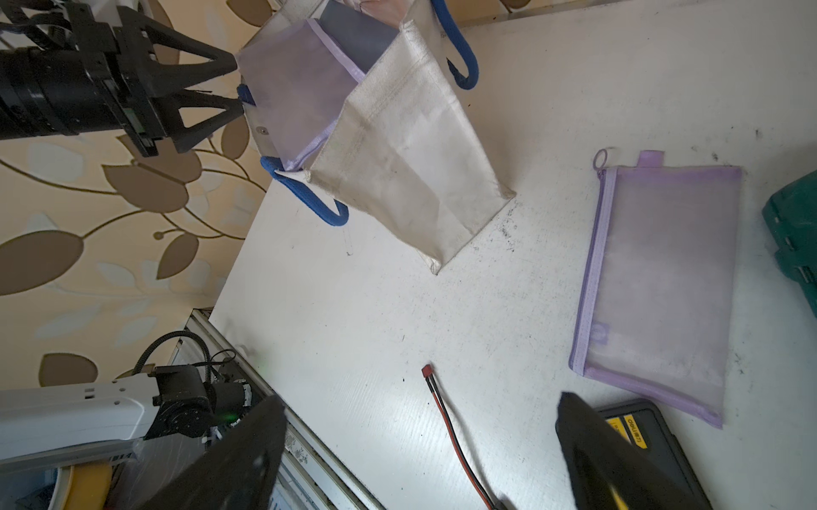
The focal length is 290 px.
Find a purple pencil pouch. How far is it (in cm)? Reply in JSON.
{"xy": [651, 341], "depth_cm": 28.1}
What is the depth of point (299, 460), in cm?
44.1
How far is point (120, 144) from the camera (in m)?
0.564
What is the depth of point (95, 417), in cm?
35.1
